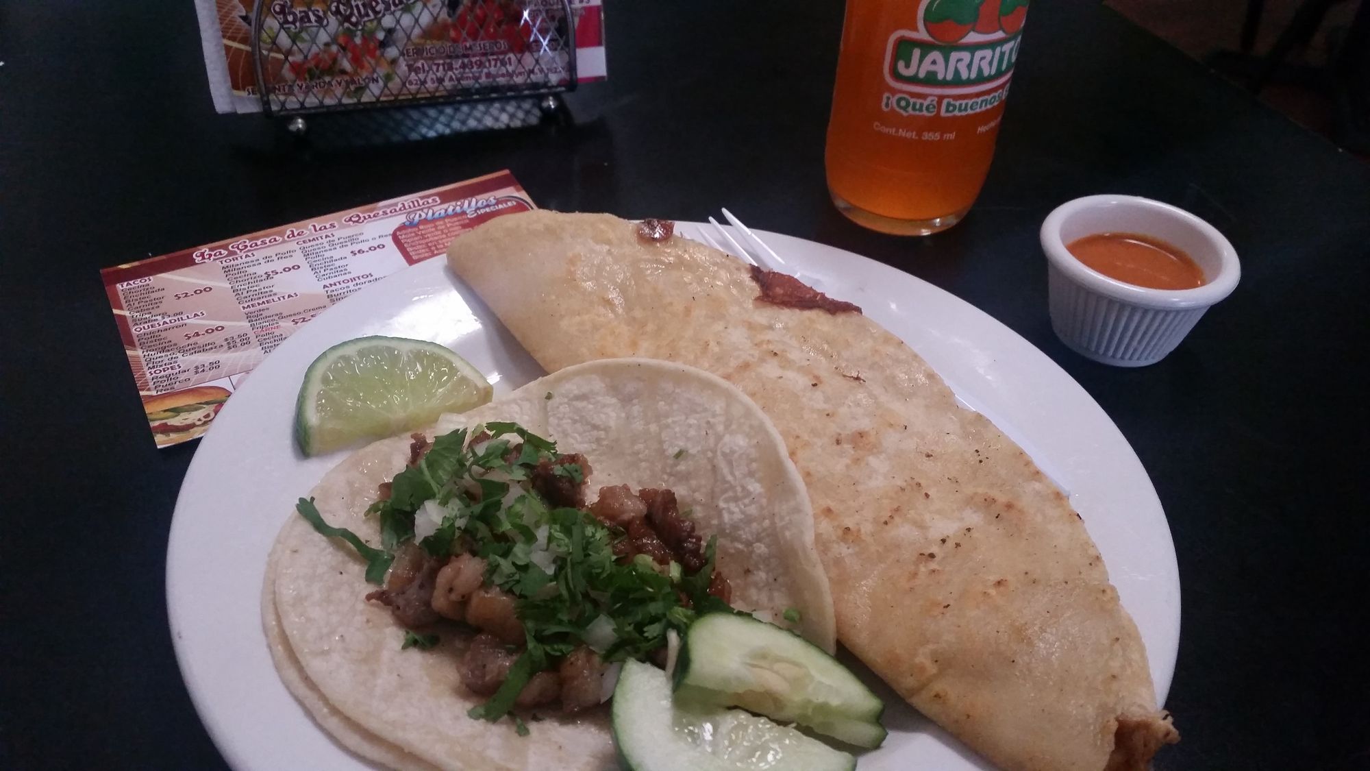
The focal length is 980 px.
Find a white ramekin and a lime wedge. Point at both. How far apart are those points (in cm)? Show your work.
White ramekin: pixel (1119, 302), depth: about 30.6 cm
Lime wedge: pixel (381, 391), depth: about 27.4 cm
Gap across the image: about 22.2 cm
Depth gap = 30.6 - 27.4 = 3.2 cm
Straight-line distance = sqrt(gap across the image^2 + depth gap^2) = sqrt(22.2^2 + 3.2^2) = 22.4 cm
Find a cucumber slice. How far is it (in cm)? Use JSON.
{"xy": [777, 676], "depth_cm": 21.1}
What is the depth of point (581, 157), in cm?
43.0
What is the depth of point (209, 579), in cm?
22.8
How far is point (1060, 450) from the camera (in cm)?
26.5
